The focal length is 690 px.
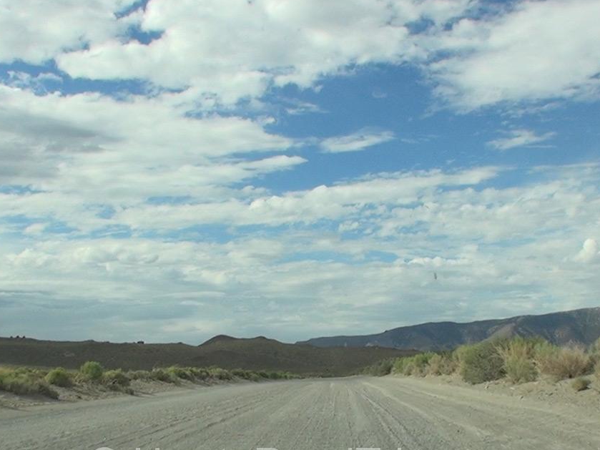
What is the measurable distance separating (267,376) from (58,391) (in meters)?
51.1

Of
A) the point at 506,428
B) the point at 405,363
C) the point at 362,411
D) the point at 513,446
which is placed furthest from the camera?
the point at 405,363

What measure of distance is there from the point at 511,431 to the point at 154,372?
3607cm

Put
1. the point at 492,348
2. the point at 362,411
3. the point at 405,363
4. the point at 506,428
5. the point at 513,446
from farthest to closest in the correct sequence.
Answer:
the point at 405,363, the point at 492,348, the point at 362,411, the point at 506,428, the point at 513,446

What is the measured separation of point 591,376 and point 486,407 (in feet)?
11.7

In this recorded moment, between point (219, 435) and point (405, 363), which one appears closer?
point (219, 435)

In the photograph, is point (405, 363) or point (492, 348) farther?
point (405, 363)

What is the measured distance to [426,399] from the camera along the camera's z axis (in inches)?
911

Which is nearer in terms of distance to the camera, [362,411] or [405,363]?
[362,411]

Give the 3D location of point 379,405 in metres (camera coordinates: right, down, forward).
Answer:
(2.40, 5.46, 20.86)

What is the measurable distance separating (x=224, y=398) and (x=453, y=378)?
48.3 feet

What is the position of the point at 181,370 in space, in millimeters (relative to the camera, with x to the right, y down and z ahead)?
(-8987, 11004, 52308)

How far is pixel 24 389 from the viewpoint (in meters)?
26.5

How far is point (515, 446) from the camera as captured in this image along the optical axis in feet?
36.6

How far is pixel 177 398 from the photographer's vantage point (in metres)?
27.4

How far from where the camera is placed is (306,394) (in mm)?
28381

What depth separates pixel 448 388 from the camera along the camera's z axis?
2915 centimetres

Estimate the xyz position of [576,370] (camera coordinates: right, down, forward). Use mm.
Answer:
(8358, 4423, 20867)

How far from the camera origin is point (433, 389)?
29883 mm

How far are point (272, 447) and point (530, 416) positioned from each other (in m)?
7.04

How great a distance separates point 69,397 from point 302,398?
1020 cm

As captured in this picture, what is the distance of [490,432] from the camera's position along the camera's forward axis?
13008 mm

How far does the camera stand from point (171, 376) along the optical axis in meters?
46.4
